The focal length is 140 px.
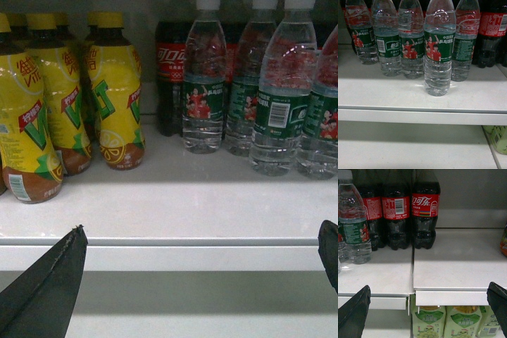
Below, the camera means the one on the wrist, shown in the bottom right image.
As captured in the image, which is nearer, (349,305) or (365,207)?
(349,305)

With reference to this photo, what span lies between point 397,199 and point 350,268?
214 mm

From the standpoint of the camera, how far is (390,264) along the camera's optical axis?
0.381 metres

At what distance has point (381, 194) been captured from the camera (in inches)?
14.60

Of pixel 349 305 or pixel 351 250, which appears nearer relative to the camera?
pixel 349 305

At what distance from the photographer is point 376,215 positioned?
0.387 meters

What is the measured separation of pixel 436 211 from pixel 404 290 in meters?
0.230

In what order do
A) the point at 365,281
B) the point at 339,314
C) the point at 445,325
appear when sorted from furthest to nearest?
the point at 445,325 > the point at 365,281 > the point at 339,314

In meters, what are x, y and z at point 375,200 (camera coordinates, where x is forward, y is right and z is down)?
(0.370, -0.124, -0.140)

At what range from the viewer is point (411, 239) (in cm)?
44.7

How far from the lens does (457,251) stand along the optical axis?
0.438m

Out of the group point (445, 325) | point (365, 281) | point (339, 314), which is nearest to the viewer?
point (339, 314)

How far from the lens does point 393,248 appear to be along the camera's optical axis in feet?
1.440

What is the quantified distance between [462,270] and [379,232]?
10.10 inches

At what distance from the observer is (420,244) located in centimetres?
43.1

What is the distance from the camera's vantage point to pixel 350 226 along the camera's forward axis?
317mm

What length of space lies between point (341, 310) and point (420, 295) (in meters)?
0.229

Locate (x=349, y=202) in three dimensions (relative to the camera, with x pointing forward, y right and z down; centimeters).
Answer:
(30.2, -16.0, -11.2)

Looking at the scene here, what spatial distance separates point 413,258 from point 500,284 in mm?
224

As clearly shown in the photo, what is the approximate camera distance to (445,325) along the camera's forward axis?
1.402 feet

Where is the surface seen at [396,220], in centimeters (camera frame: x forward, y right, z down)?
(38.8, -7.1, -9.2)

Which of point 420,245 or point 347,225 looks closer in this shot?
point 347,225

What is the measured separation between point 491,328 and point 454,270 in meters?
0.256
